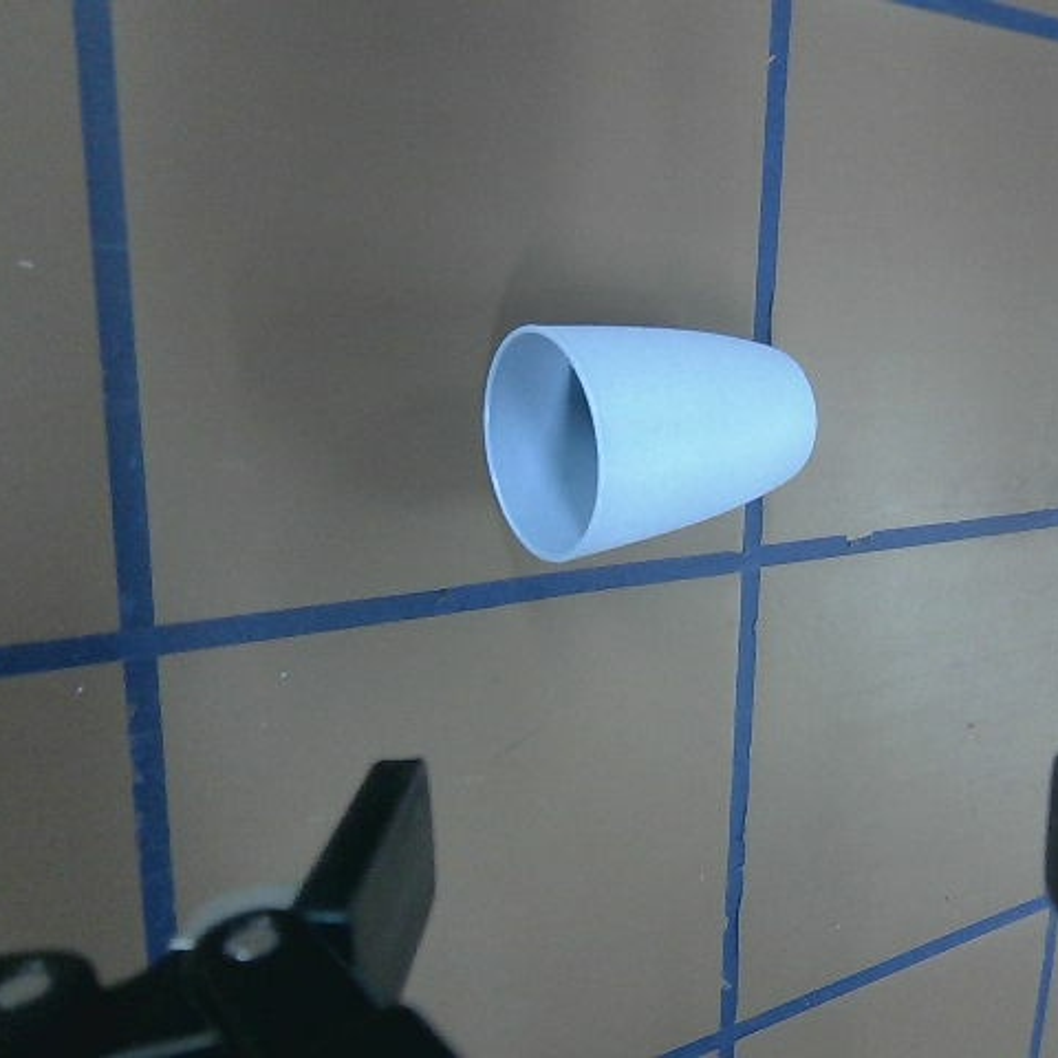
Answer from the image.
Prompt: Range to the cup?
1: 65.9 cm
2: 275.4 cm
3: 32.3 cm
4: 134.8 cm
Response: 3

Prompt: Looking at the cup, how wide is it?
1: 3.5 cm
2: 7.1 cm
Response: 2

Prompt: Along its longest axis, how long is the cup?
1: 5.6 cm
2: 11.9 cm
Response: 2

